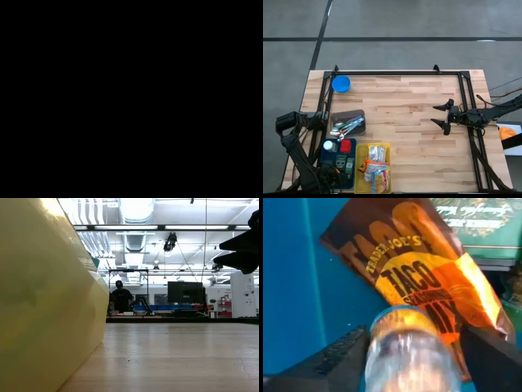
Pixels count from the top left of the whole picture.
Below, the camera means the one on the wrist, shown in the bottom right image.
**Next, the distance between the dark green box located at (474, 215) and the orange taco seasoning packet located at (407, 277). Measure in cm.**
4.4

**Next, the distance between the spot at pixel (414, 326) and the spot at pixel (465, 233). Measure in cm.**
5.3

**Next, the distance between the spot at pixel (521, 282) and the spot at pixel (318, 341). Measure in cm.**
14.1

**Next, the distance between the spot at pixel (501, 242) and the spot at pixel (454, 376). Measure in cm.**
6.9

